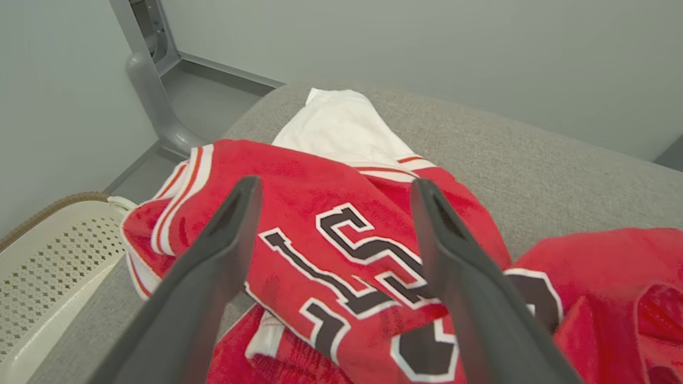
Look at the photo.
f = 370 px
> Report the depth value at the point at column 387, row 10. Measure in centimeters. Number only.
55.0
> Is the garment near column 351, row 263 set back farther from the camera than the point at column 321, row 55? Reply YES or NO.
NO.
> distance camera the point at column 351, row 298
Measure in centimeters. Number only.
14.9
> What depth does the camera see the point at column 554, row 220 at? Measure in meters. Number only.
0.259
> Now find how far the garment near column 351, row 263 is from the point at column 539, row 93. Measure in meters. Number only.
0.532
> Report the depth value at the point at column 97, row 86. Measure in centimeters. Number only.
49.0
